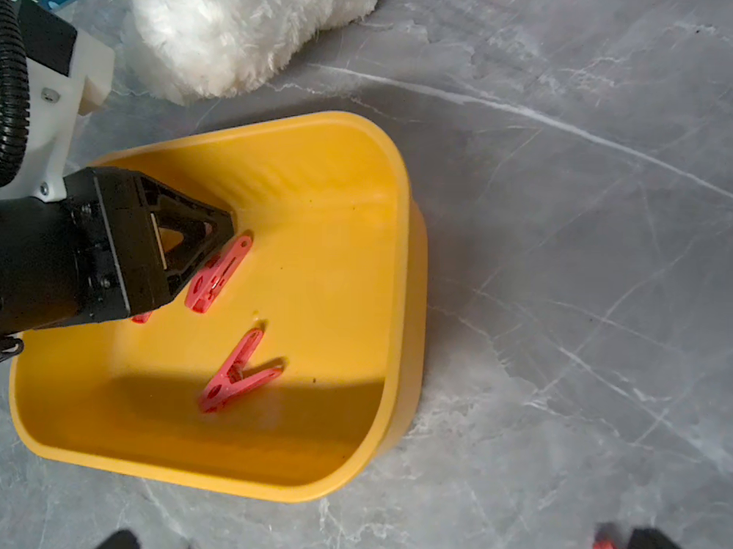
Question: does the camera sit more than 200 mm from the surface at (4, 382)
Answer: Yes.

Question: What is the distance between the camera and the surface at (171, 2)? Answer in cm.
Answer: About 20.9 cm.

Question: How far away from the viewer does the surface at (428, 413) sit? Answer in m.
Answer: About 0.246 m.

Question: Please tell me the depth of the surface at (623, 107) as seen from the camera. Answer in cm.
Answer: About 24.6 cm.

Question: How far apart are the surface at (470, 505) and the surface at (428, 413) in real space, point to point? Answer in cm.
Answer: About 4.3 cm.

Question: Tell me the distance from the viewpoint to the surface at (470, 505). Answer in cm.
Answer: About 22.8 cm.

